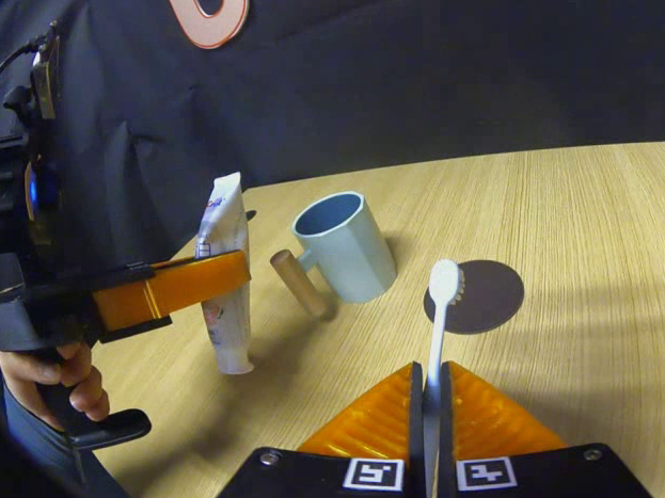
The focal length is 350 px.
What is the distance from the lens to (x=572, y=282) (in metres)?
0.236

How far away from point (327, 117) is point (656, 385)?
60.0 cm

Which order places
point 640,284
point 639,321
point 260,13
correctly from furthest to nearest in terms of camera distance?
point 260,13 > point 640,284 > point 639,321

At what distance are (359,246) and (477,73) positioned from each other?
313 mm

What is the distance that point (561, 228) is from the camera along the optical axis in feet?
0.948

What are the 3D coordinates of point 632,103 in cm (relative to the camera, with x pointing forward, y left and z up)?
(27.4, -37.0, 21.2)

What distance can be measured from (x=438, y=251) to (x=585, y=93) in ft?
1.010

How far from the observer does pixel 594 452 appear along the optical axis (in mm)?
54

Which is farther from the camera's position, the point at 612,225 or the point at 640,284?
the point at 612,225

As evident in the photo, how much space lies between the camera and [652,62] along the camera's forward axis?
209 mm

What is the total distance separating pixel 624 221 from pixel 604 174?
11.2 cm

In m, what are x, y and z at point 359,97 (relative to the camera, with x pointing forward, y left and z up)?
(0.495, -0.031, 0.269)

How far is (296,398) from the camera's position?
276 mm

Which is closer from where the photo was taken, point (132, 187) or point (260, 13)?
point (260, 13)

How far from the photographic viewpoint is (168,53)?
60.2 cm

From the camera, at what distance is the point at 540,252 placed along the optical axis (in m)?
0.281

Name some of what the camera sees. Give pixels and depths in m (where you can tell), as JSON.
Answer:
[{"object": "desktop", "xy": [647, 307], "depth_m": 0.177}, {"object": "toothbrush", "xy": [439, 315]}]

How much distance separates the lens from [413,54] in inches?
15.43
